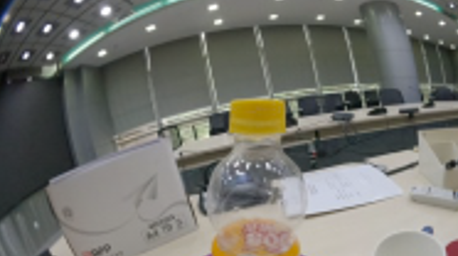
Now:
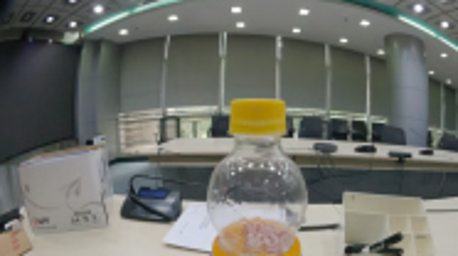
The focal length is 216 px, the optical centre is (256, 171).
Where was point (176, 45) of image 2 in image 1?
[156, 55]
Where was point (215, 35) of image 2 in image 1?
[194, 38]
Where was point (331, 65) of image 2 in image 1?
[312, 43]
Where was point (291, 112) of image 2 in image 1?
[285, 95]
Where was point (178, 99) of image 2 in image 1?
[171, 108]
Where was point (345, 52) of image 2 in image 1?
[324, 29]
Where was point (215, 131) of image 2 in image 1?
[214, 130]
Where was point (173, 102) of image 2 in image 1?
[166, 111]
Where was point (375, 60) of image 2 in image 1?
[353, 30]
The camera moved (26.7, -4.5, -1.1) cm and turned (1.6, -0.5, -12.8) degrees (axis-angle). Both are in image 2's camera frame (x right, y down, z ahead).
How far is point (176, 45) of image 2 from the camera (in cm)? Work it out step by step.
Same point in image 1: (156, 55)
Lens distortion: too large to triangulate
Depth ≈ 433.1 cm
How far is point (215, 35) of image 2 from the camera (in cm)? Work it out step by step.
Same point in image 1: (194, 38)
Lens distortion: too large to triangulate
Depth ≈ 441.3 cm
